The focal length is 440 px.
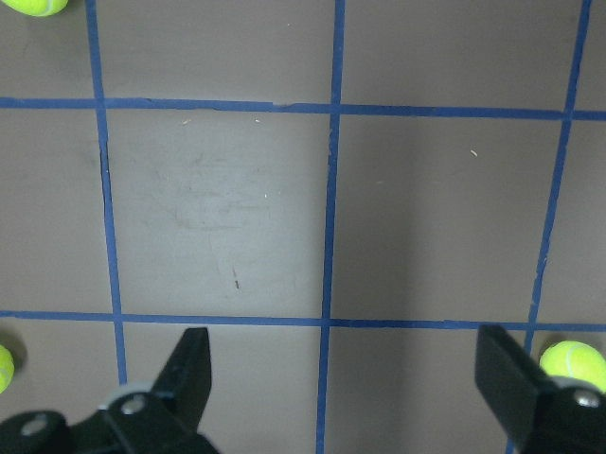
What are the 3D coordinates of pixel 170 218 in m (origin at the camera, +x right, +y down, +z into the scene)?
(-0.152, -0.008, 0.482)

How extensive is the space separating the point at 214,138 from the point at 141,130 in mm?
75

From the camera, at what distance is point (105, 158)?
46.4 cm

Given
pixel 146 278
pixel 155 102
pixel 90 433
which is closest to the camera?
pixel 90 433

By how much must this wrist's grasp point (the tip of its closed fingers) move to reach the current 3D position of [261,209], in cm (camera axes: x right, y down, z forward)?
(-6.5, -5.6, 32.1)

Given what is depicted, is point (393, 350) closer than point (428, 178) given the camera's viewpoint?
No

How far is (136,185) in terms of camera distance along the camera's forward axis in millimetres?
472

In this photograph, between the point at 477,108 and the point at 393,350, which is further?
the point at 393,350

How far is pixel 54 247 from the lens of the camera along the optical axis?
489mm

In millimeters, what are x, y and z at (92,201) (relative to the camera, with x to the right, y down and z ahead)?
(-235, -25, 476)

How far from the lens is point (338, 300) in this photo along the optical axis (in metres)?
0.508

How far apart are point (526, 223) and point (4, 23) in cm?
57.5

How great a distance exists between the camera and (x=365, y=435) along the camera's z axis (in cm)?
55.5

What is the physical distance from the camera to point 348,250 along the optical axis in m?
0.492

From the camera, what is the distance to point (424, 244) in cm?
49.1

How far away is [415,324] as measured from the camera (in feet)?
1.694

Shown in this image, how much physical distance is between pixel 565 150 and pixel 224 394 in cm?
47.6

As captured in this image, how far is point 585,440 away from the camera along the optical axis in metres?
0.084

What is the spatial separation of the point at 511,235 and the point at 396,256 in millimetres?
129

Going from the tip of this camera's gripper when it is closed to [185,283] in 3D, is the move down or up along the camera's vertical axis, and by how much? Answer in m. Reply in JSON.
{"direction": "down", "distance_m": 0.027}

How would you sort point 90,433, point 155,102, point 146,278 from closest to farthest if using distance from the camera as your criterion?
point 90,433 → point 155,102 → point 146,278

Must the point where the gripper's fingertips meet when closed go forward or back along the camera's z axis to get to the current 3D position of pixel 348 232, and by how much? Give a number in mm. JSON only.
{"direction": "forward", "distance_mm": 328}

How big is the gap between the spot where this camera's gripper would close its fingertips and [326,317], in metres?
0.360

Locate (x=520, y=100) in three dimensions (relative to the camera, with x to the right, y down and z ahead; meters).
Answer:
(0.214, -0.128, 0.452)

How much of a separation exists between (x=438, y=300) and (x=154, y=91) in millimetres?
382

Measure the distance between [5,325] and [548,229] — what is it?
62.9 centimetres

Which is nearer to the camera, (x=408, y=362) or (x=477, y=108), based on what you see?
(x=477, y=108)
